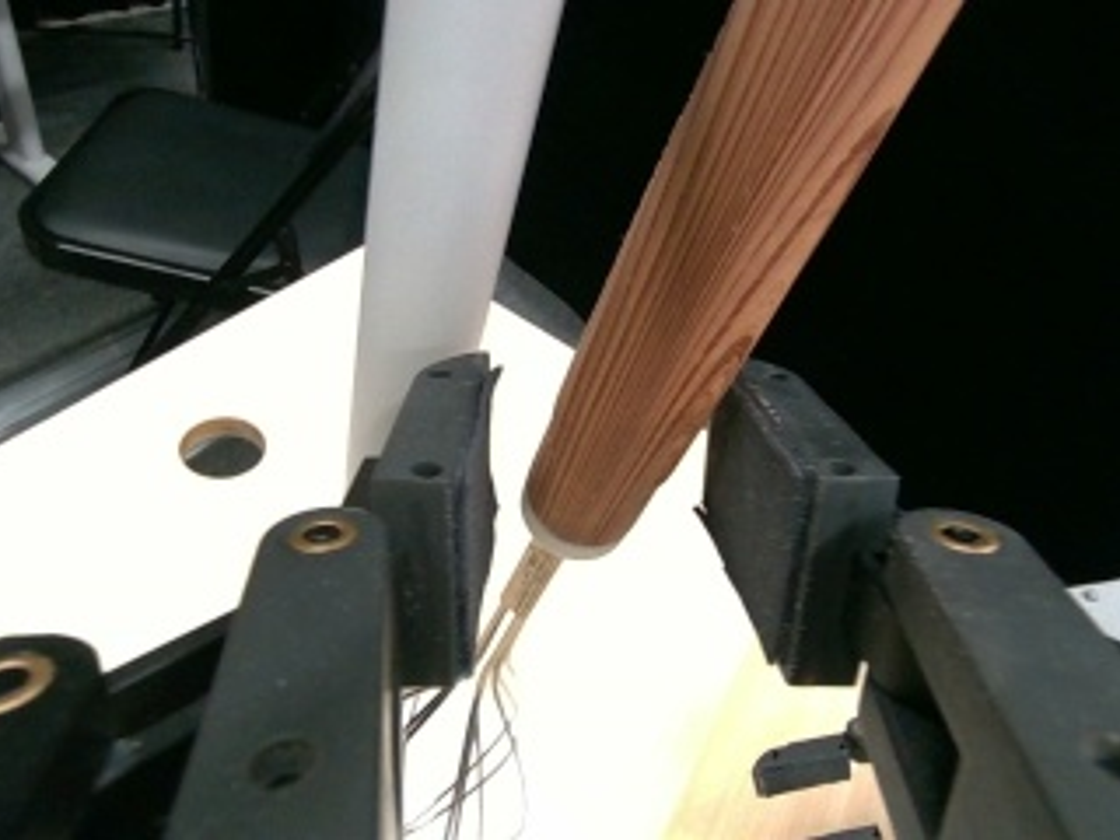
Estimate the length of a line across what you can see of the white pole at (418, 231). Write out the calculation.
Real span ~ 1.8 cm
Edge pixels: (368, 227), (504, 240)
Apparent span = sqrt((504 - 368)**2 + (240 - 227)**2) = 137 px
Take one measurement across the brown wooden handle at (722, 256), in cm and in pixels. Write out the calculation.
Real span ~ 2.0 cm
Edge pixels: (641, 209), (786, 293)
Apparent span = sqrt((786 - 641)**2 + (293 - 209)**2) = 168 px
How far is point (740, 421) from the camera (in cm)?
9.9
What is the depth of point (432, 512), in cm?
7.8
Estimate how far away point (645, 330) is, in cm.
9.4
